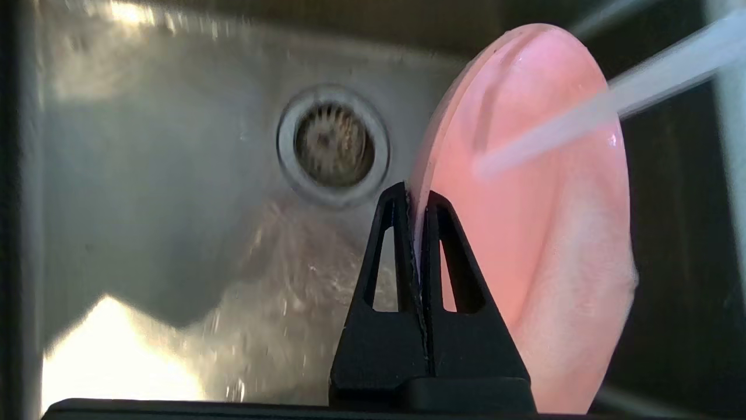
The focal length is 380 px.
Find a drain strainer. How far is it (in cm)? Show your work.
Position in the image: (333, 142)
Edge pixels: (305, 92), (359, 200)
Size in pixels = √((359 - 305)² + (200 - 92)²) = 121 px
True size ≈ 11.6 cm
Distance = focal length · true size / size in pixels = 380 · 11.6 / 121 = 36.4 cm
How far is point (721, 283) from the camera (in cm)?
30.5
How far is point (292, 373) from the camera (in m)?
0.325
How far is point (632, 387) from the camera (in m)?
0.363
